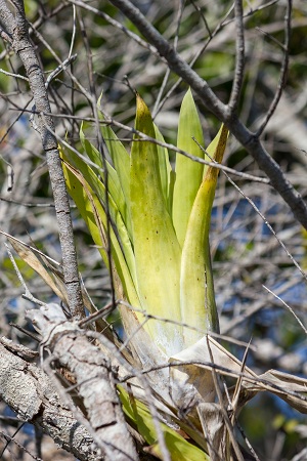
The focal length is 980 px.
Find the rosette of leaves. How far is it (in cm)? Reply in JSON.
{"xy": [157, 244], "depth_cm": 110.7}
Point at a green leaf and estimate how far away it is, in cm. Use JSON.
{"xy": [155, 240], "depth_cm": 110.6}
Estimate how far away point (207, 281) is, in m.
1.109
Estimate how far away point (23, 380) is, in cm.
105.1
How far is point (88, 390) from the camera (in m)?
0.930
